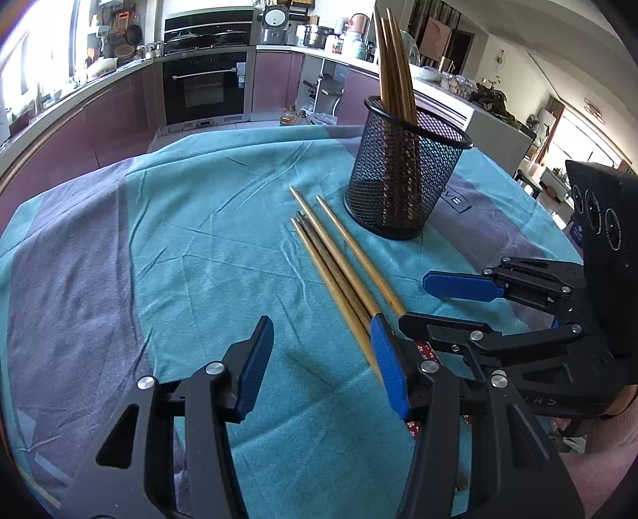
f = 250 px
Point to the cloth-covered table, then give the depth in inches. Write "can't see it" for anything that's not in the picture.

(180, 240), 6.2 inches

The oven: less than 120 inches from camera? Write "can't see it" for anything that's not in the picture.

Yes

